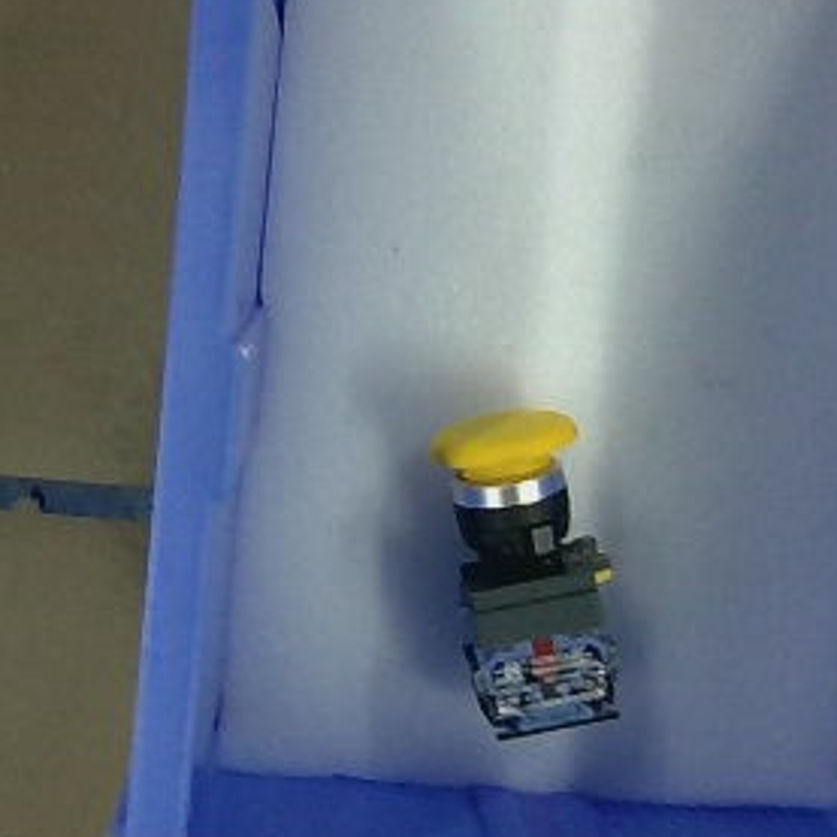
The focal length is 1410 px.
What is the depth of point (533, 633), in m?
0.350
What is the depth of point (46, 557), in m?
0.411
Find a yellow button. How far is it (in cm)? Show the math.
Position in the image: (509, 445)
Edge pixels: (437, 457), (574, 437)
Apparent size = √((574 - 437)² + (457 - 437)²) = 138 px
Physical size ≈ 3.5 cm
Distance from the camera = focal length × physical size / apparent size = 1410 × 3.5 / 138 = 35.8 cm
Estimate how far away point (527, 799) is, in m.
0.382
